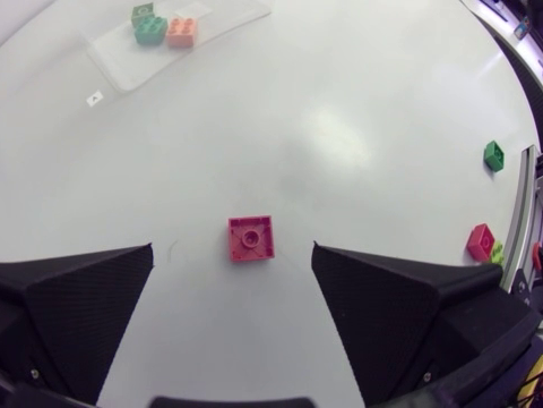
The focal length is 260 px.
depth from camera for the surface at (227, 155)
~0.220 m
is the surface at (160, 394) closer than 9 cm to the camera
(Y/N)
N
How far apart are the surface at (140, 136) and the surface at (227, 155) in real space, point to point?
~0.086 m
